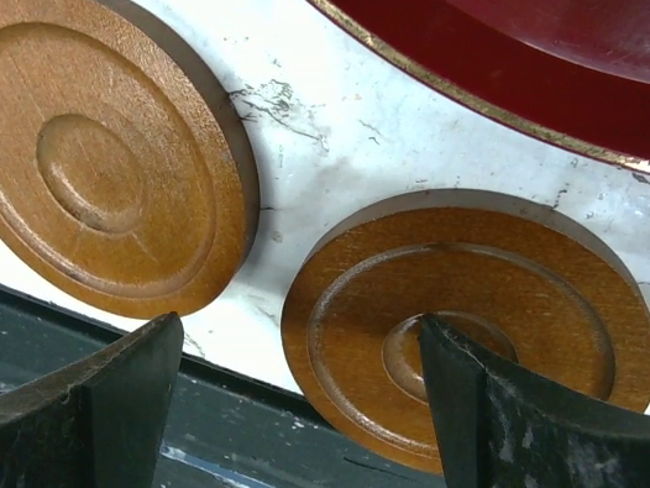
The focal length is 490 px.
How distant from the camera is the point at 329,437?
0.20 m

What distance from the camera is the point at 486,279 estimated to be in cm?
13.1

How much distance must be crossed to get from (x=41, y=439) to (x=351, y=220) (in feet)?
0.30

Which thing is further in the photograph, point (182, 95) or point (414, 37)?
point (182, 95)

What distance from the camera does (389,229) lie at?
13.0cm

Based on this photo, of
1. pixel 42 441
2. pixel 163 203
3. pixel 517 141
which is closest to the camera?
pixel 42 441

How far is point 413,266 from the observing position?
0.14m

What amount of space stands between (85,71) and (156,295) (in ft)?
0.25

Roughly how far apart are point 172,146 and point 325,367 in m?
0.09

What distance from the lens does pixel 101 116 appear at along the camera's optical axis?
0.14 meters

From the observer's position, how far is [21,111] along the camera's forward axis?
0.15 meters

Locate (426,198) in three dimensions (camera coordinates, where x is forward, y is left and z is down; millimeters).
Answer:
(129, -27, -12)

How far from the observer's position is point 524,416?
0.07 m

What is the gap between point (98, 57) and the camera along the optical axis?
0.13 m

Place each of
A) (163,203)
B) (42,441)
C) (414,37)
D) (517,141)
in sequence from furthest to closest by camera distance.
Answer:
1. (163,203)
2. (517,141)
3. (414,37)
4. (42,441)

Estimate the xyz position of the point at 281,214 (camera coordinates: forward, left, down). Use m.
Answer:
(0.149, 0.013, -0.009)

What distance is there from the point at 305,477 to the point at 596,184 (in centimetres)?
17.8

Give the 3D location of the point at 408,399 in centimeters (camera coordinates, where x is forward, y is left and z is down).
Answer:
(16.3, -2.8, 5.3)

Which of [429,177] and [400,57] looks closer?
[400,57]

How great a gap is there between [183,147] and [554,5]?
9.6 centimetres

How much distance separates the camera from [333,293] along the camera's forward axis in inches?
5.79

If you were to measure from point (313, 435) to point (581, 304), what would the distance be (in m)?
0.13
